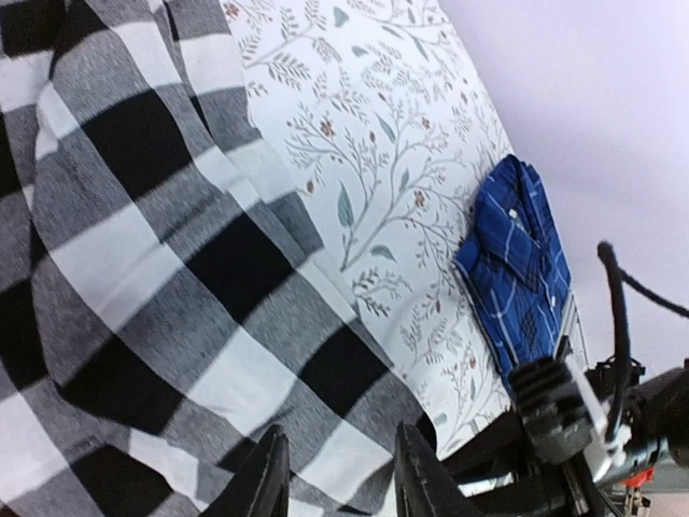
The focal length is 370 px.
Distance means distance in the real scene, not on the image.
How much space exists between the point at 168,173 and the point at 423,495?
15.1 centimetres

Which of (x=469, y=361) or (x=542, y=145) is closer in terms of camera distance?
(x=469, y=361)

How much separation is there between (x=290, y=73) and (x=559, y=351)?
0.555 m

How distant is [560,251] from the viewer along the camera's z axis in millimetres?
495

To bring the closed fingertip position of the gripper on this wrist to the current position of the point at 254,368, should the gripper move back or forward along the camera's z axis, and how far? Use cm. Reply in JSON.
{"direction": "forward", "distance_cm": 6.8}

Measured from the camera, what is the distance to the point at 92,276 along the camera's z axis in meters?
0.128

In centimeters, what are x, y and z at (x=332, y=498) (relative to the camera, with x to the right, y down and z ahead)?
(-0.5, 13.4, 17.1)

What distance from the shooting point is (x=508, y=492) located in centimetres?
14.7

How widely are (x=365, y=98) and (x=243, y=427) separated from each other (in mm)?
258

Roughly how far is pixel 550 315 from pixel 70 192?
48.5 cm

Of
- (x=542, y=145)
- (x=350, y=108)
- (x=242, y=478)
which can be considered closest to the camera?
(x=242, y=478)

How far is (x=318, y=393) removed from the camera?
179mm

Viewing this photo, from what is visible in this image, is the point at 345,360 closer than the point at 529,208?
Yes

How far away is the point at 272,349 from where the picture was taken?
0.169 meters

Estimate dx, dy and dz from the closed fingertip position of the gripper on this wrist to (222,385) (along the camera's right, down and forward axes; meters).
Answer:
(-0.053, 0.006, 0.056)

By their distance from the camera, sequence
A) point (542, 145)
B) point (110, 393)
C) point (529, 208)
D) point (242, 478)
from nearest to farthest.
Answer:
1. point (242, 478)
2. point (110, 393)
3. point (529, 208)
4. point (542, 145)

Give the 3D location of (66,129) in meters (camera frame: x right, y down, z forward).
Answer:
(-0.116, -0.052, 0.119)

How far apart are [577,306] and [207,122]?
0.718m

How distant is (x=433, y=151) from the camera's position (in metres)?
0.342

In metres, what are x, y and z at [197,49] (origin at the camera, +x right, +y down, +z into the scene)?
(-0.076, -0.109, 0.164)

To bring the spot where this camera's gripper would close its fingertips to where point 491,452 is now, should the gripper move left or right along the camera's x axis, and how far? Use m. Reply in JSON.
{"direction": "right", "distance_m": 0.083}

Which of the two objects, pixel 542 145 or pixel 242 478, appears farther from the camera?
pixel 542 145

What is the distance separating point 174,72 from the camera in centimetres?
15.5

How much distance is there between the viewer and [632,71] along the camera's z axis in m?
0.370

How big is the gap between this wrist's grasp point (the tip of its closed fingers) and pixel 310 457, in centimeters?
9.3

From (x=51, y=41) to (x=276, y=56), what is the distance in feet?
0.499

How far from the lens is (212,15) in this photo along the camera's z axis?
0.553 feet
